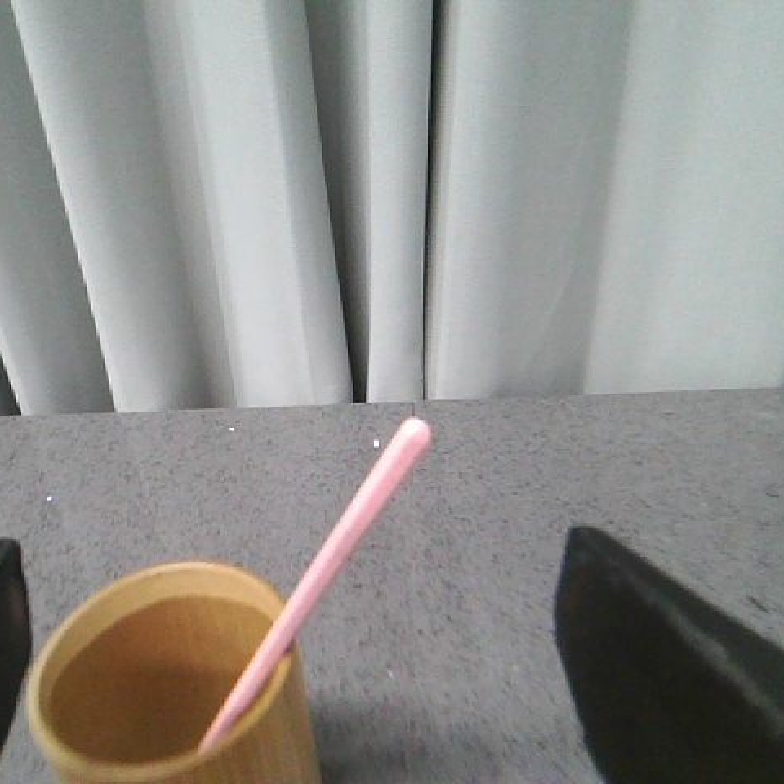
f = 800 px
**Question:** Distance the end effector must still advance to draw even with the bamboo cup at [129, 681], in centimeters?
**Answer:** That'd be 13.0cm.

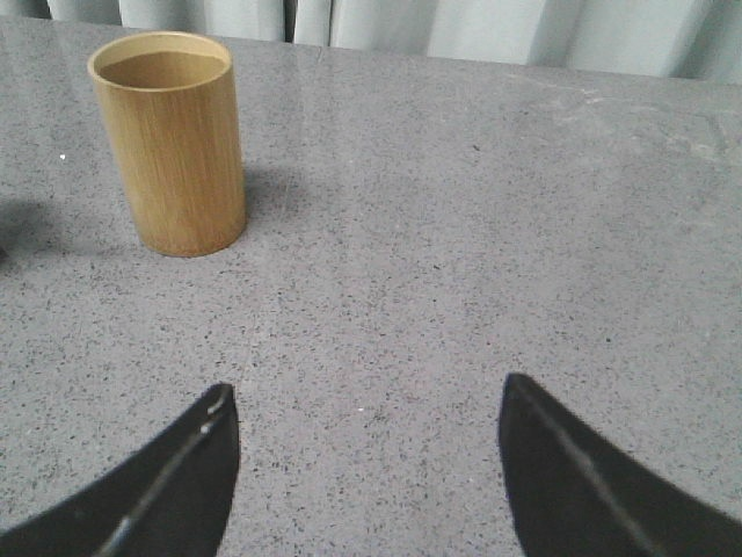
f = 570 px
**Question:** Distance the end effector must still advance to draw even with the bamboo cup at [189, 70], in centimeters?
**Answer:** That'd be 30.0cm.

